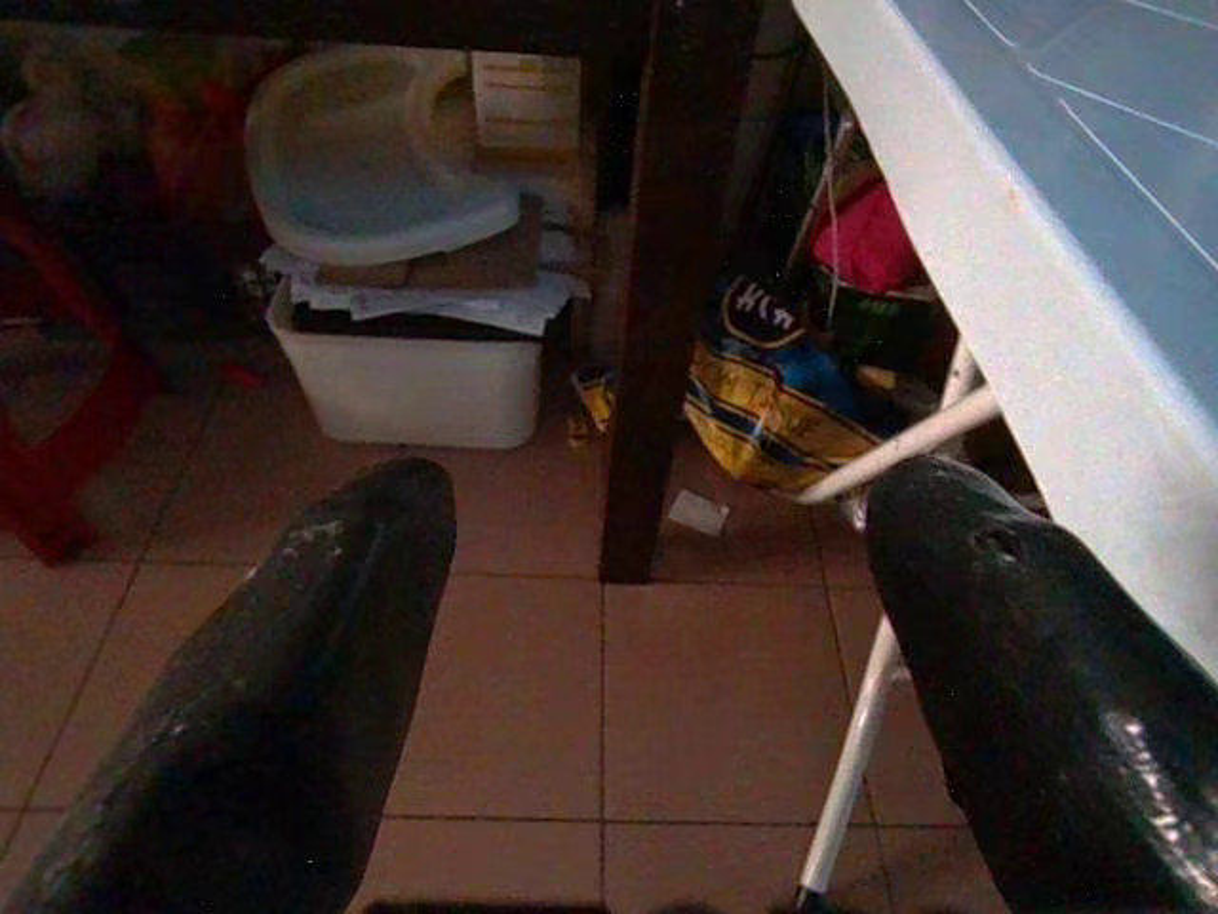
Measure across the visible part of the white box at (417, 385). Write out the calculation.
Physical size ≈ 30.4 cm
Opposite edges: (286, 355), (535, 412)
Size in the image = √((535 - 286)² + (412 - 355)²) = 255 px
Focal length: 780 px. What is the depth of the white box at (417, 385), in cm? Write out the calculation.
Depth = focal length × physical size / size in the image = 780 × 30.4 / 255 = 93.0 cm
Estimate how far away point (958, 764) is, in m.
0.078
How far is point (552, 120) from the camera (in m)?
0.896
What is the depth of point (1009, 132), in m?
0.214
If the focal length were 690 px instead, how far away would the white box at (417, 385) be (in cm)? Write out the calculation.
Depth = focal length × physical size / size in the image = 690 × 30.4 / 255 = 82.3 cm
